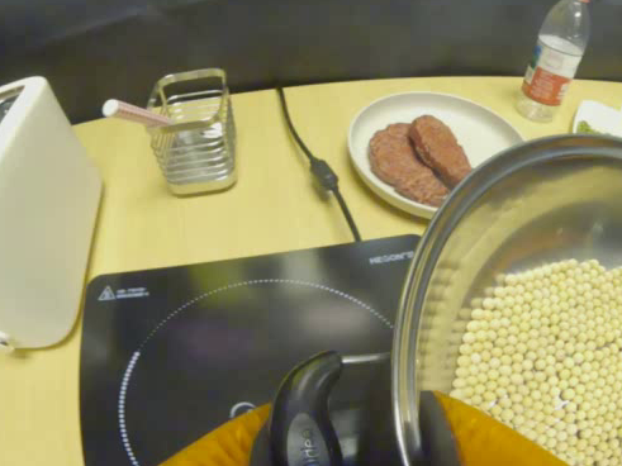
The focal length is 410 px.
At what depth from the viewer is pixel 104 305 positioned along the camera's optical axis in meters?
0.288

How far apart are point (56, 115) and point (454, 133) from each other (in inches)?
17.66

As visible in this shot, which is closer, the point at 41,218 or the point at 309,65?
the point at 41,218

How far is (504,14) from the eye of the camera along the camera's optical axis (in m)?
0.460

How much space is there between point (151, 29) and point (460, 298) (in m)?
0.485

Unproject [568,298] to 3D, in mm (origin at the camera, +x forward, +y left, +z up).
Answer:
(199, -149, -45)

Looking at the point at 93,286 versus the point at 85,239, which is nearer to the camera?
the point at 93,286

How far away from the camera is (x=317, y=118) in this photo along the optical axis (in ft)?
1.626

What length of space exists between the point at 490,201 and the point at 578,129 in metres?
0.427

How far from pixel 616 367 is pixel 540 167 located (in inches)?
5.50

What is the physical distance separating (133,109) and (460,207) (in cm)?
27.5

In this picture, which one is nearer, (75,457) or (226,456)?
(226,456)

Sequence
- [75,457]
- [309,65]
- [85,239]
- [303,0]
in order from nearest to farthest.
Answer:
1. [75,457]
2. [85,239]
3. [303,0]
4. [309,65]

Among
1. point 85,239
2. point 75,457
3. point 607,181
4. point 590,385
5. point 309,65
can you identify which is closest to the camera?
point 590,385

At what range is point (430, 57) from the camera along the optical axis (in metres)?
0.526

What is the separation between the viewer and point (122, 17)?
1.283 feet

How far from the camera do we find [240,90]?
534 millimetres

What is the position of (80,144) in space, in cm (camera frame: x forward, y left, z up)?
(37.7, 25.1, 10.4)

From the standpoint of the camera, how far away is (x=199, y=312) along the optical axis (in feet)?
0.928

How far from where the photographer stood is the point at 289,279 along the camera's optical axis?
298 millimetres

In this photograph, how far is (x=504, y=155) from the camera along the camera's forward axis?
0.569 ft

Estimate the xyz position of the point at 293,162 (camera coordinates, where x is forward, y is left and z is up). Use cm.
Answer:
(45.1, 2.1, 9.0)

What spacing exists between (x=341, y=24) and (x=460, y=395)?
49.8cm
